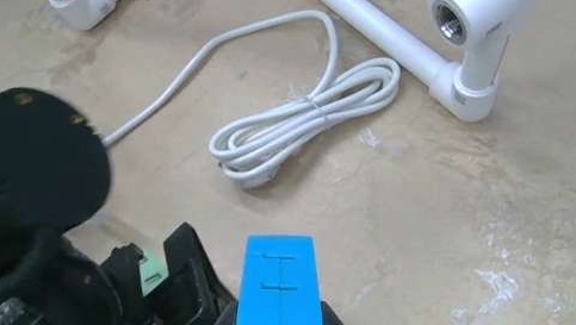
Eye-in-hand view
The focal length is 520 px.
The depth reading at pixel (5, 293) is 23 cm.
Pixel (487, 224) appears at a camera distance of 40 cm.
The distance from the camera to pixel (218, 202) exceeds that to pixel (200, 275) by 18 cm.
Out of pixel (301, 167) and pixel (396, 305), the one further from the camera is pixel (301, 167).
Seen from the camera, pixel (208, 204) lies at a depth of 46 cm.
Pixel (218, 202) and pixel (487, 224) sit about 22 cm from each other.
